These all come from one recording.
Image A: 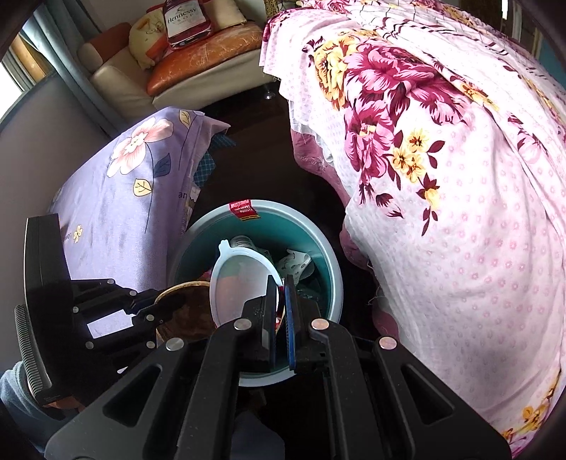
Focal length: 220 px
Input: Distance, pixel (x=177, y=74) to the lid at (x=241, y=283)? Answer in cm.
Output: Around 107.8 cm
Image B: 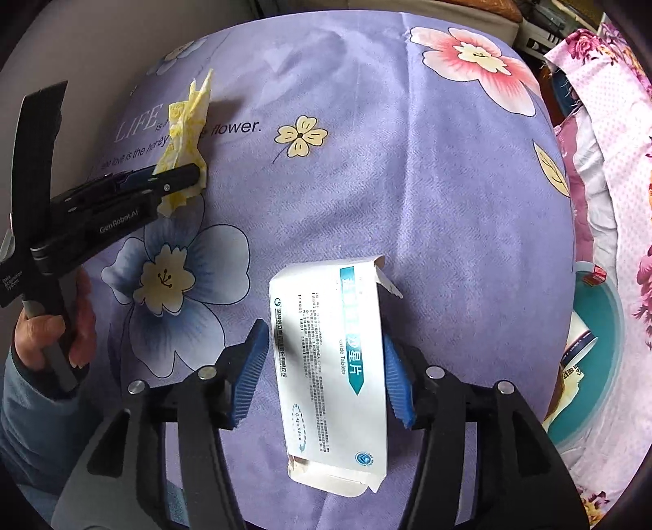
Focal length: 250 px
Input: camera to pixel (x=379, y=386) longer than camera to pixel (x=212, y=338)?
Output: No
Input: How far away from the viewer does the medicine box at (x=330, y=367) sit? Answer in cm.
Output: Around 11.0 cm
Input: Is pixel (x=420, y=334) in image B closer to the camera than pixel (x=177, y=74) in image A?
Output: Yes
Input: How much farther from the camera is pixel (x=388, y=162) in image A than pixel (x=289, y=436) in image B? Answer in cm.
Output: 7.9 cm
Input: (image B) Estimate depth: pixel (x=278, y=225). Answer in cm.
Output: Around 16.9 cm
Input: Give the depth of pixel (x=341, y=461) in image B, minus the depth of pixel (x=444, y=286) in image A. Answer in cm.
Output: -4.9 cm
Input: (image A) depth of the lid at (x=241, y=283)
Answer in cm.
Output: Around 13.3 cm
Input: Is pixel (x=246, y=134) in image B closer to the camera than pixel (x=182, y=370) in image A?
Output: No
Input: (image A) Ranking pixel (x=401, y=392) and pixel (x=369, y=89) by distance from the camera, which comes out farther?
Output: Pixel (x=369, y=89)
